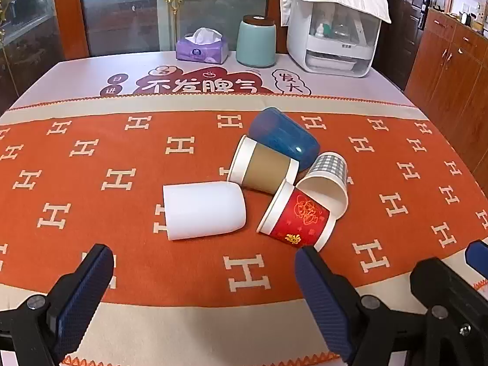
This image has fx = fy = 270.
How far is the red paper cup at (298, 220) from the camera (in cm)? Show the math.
Actual size ≈ 5.9 cm
Endpoints: (287, 242), (311, 198)
Apparent size = sqrt((311 - 287)^2 + (242 - 198)^2) = 50 px
Distance = focal length * actual size / apparent size = 270 * 5.9 / 50 = 31.9 cm
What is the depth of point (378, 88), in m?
0.734
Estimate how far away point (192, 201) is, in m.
0.307
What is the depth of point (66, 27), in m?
0.781
